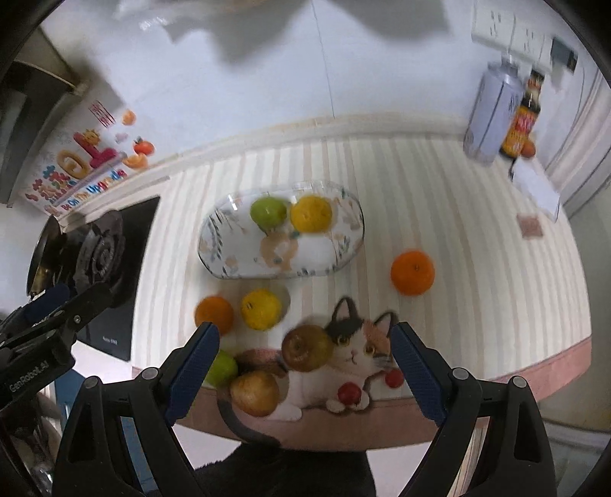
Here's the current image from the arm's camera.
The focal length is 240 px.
At what distance from the camera does the green fruit at (268, 212) appear? Roughly is fine. Spell it out.
Three hundred forty-four millimetres.
Give the pixel coordinates of a yellow fruit.
(311, 214)
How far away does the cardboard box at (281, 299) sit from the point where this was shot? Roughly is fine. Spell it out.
Cardboard box not found.
Point (373, 136) — depth? Roughly is fine. Spell it out.
Four hundred thirty millimetres.
